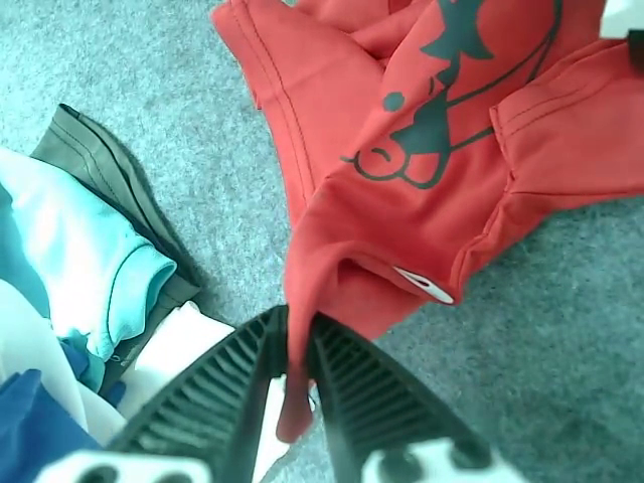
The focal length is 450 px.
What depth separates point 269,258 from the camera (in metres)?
0.254

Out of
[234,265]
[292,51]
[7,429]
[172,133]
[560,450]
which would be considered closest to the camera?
[7,429]

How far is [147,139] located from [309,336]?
0.220 meters

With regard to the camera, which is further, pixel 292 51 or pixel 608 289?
pixel 292 51

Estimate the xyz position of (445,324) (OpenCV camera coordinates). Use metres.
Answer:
(0.061, 0.040, 0.222)

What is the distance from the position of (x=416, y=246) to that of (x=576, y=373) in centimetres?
9.3

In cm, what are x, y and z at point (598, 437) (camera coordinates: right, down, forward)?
(12.0, 8.4, 19.6)

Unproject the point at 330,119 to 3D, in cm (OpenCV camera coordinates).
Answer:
(0.5, -6.1, 22.3)

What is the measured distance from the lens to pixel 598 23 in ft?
0.645

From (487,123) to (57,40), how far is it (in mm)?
309

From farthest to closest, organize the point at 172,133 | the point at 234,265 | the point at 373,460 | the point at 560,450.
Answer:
the point at 172,133, the point at 234,265, the point at 560,450, the point at 373,460

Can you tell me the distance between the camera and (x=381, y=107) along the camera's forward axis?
206 mm

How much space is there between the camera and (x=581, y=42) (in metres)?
0.196

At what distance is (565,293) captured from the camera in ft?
0.683

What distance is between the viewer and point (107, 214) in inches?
10.11

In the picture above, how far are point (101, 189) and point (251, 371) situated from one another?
22.7cm

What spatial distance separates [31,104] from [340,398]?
343 mm

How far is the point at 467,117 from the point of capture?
20.1 centimetres

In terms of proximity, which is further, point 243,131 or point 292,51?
point 243,131

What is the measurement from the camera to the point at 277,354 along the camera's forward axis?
0.121 metres

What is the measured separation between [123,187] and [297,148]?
12.3cm

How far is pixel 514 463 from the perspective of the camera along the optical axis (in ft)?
0.671

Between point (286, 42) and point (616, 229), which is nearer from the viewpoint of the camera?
point (616, 229)
